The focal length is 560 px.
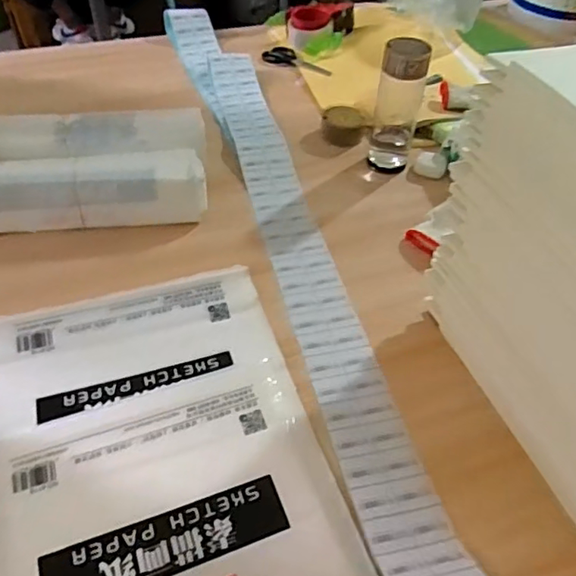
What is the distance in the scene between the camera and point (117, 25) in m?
2.29

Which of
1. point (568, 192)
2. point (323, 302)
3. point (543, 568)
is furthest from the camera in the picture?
point (323, 302)

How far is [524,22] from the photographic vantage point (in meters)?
1.27

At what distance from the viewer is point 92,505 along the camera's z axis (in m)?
0.49

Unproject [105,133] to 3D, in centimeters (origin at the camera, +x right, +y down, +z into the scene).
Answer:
(-25.5, -21.6, 78.1)

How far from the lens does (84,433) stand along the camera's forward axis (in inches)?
21.23

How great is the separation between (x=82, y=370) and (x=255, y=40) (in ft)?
2.69

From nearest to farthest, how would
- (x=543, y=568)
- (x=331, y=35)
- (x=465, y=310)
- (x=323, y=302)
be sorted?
(x=543, y=568) → (x=465, y=310) → (x=323, y=302) → (x=331, y=35)

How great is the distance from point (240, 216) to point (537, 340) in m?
0.43

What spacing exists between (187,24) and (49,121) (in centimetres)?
48.9

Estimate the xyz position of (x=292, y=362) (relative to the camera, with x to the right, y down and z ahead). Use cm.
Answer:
(0.5, 8.3, 61.7)

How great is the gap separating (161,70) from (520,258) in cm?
77.9

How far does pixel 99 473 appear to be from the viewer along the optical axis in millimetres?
512

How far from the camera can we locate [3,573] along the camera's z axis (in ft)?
1.48

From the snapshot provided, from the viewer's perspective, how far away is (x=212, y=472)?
516 mm

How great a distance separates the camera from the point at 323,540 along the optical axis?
482 millimetres

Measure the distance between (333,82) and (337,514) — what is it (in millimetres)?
788

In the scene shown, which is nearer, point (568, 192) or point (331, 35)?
point (568, 192)

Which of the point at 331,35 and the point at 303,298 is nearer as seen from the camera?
the point at 303,298

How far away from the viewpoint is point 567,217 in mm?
446

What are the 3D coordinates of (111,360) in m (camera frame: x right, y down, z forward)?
(-0.192, 0.079, 0.609)

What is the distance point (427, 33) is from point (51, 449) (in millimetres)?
1022

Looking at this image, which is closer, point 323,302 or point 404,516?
point 404,516
